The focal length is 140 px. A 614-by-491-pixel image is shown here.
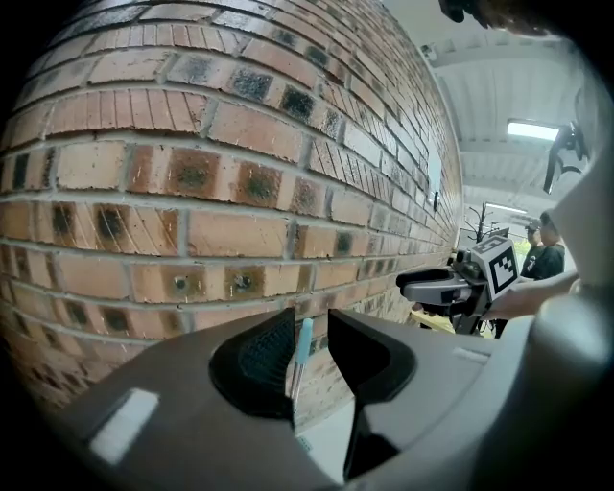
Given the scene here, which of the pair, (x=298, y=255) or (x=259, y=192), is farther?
(x=298, y=255)

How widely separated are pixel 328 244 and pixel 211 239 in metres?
0.166

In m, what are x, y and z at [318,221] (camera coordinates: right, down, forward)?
(0.013, -0.031, 0.210)

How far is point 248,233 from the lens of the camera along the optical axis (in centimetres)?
16.0

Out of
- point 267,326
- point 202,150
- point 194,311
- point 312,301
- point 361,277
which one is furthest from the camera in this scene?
point 361,277

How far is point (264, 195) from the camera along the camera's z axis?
159 mm

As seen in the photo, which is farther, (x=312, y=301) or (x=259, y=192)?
(x=312, y=301)

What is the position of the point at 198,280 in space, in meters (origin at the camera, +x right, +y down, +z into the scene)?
(-0.125, 0.044, 0.137)

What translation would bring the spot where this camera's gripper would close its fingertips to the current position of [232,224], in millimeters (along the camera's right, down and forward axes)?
(-92, -72, 38)

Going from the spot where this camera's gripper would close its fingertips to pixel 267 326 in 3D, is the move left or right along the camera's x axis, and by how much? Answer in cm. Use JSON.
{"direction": "left", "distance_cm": 3.0}

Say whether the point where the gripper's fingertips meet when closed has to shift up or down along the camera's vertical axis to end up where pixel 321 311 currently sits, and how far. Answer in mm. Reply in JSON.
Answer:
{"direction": "down", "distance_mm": 82}

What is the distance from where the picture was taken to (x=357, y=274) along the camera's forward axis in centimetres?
30.1

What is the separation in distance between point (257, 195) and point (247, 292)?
12.2 cm

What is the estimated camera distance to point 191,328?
138 millimetres

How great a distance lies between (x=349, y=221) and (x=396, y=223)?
7.93 inches

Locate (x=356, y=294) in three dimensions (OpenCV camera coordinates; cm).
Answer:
(11.1, 12.5, 32.0)

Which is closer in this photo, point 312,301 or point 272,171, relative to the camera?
point 272,171

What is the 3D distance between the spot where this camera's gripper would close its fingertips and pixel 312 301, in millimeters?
142

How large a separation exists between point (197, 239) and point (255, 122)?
0.475 feet

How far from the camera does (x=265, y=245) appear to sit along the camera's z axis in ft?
0.572

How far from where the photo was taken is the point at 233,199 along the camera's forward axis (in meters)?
0.142

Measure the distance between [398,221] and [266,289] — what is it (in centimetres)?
37.5

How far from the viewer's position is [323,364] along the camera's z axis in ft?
1.098

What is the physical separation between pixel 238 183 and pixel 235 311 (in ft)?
0.522

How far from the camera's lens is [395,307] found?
0.545 metres

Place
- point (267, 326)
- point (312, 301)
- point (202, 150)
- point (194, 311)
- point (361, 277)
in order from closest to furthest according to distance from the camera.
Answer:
1. point (267, 326)
2. point (202, 150)
3. point (194, 311)
4. point (312, 301)
5. point (361, 277)

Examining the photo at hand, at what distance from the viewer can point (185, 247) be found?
0.407ft
